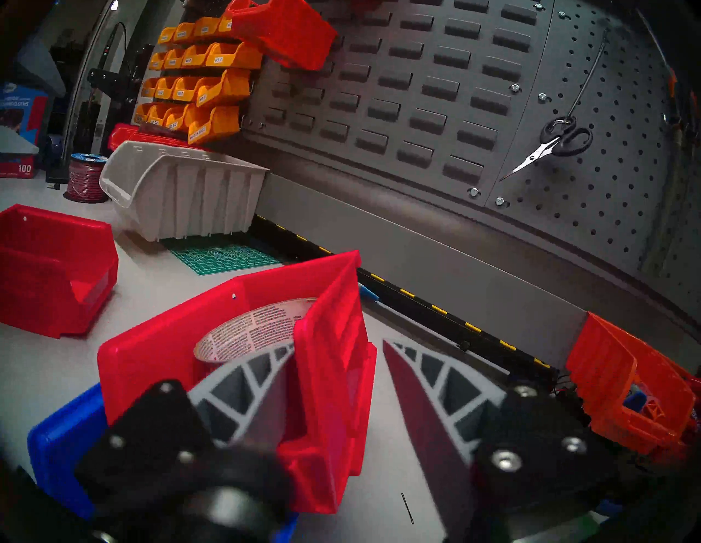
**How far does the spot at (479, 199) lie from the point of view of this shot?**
That's 35.0 cm.

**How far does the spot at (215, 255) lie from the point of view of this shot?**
That's 44.9 cm.

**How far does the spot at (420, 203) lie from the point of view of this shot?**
That's 39.3 cm.

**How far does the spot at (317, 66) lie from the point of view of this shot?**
That's 41.8 cm.

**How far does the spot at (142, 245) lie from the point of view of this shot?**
That's 38.5 cm.

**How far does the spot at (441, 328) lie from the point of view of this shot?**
That's 46.6 cm.

